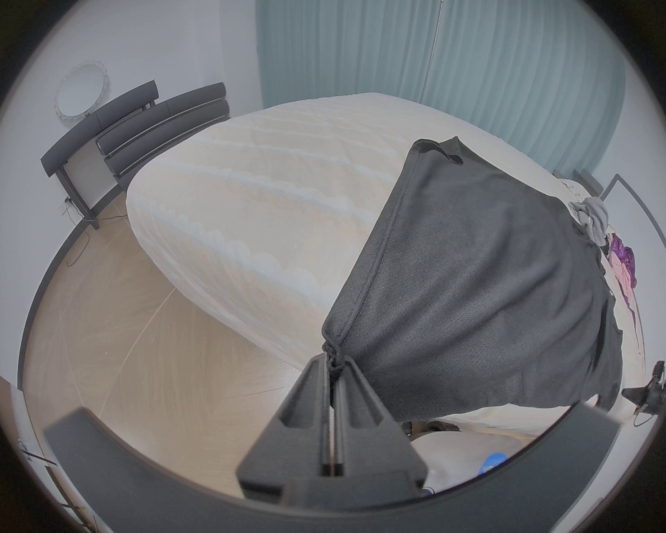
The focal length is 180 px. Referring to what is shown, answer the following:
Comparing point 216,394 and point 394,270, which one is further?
point 216,394

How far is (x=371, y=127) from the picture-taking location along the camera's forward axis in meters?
0.293

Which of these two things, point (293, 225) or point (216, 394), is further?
point (216, 394)

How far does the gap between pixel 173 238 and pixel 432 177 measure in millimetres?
311

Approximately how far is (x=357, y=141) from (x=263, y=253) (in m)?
0.229

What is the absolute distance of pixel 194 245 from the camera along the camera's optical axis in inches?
5.70

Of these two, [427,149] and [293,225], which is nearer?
[293,225]

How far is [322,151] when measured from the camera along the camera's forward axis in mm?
208

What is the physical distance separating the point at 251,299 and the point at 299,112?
454 mm

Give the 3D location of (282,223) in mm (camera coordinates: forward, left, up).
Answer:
(138, 40, 34)

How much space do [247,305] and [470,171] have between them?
14.11 inches

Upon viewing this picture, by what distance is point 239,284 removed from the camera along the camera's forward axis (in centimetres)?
13.4

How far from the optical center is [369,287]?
10.9cm

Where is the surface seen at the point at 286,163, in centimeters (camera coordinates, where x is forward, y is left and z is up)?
(18.6, 5.2, 11.7)

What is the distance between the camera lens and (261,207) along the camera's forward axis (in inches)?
5.76

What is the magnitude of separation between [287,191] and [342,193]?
0.167 feet

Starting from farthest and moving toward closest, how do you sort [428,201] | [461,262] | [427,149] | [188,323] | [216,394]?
[188,323], [216,394], [427,149], [428,201], [461,262]

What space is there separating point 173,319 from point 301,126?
682 mm

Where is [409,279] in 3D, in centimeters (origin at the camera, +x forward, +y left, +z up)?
(11.3, -5.1, -0.9)

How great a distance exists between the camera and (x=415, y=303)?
0.103 metres

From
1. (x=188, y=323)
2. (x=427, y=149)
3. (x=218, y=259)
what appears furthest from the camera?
(x=188, y=323)

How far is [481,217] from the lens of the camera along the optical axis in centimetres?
14.6

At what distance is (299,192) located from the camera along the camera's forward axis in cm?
15.7
